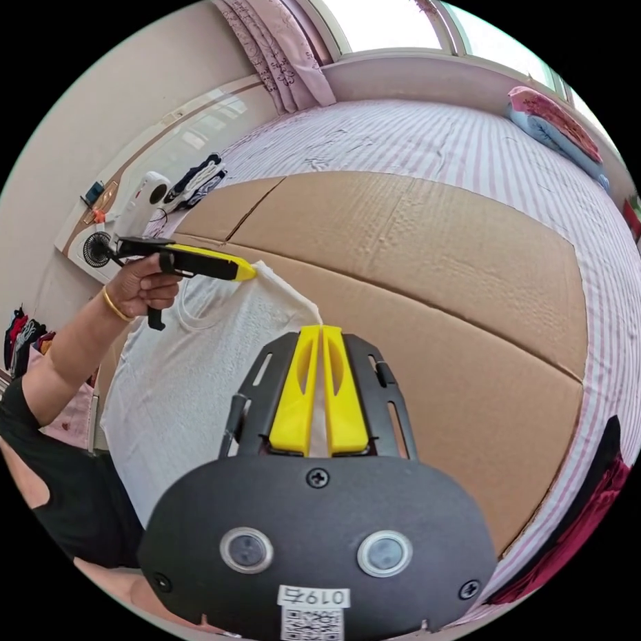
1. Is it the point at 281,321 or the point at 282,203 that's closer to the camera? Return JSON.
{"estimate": "point at 281,321"}
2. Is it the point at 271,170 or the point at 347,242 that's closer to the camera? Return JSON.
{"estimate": "point at 347,242"}
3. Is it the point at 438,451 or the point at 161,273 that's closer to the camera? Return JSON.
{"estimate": "point at 438,451"}
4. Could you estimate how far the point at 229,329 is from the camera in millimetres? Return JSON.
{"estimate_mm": 267}
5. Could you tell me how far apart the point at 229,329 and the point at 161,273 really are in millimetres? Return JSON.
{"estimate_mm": 131}
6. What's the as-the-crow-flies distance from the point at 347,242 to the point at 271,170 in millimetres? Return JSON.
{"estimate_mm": 565}
